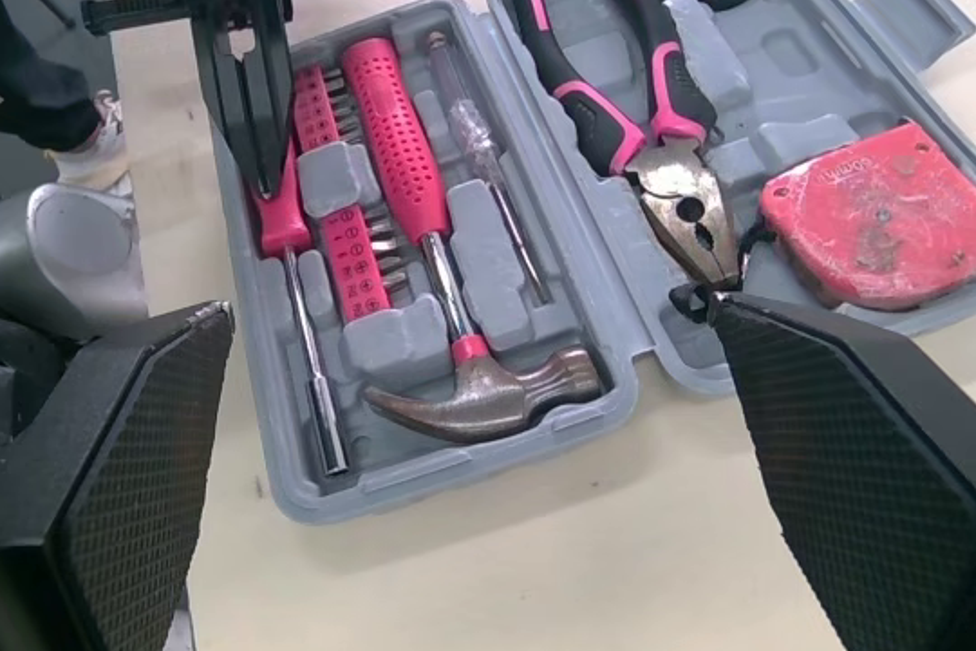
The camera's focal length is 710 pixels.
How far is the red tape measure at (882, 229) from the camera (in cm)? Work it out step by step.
Physical size ~ 5.7 cm
Edge pixels: (846, 145), (915, 306)
Apparent size = sqrt((915 - 846)**2 + (306 - 145)**2) = 175 px
Depth = focal length * physical size / apparent size = 710 * 5.7 / 175 = 23.1 cm
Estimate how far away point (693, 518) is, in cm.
20.7
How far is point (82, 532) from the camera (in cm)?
5.8
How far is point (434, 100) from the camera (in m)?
0.288
